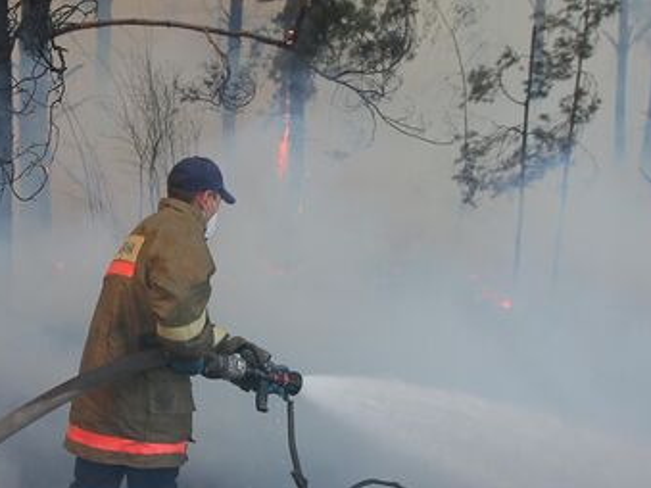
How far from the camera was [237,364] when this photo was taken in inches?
143

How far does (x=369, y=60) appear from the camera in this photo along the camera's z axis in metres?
10.2

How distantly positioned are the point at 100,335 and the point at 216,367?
1.66ft

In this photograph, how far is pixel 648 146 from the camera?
1152 inches

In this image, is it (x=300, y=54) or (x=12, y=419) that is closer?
(x=12, y=419)

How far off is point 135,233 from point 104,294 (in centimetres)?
29

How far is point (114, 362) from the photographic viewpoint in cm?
337

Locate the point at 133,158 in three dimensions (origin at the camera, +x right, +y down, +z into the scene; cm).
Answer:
(-267, -119, 1147)

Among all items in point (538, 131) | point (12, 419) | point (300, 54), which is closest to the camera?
point (12, 419)

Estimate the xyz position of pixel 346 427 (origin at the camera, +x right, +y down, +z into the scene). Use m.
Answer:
(0.14, 1.32, 6.16)

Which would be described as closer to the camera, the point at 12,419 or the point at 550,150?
the point at 12,419

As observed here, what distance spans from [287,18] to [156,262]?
27.4 ft

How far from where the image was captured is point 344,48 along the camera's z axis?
10405 mm

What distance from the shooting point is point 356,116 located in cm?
2192

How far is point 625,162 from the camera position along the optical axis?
2820 centimetres

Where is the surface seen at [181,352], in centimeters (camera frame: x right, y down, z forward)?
(-58, 43, 335)

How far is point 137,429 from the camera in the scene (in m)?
3.51

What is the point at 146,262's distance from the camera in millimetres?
3414

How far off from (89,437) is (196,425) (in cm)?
230

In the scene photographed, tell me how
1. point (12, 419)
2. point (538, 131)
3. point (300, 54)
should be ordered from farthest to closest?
point (538, 131)
point (300, 54)
point (12, 419)

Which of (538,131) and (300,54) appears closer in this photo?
(300,54)

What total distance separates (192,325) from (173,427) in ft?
1.79

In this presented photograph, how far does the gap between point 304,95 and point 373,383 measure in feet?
19.7
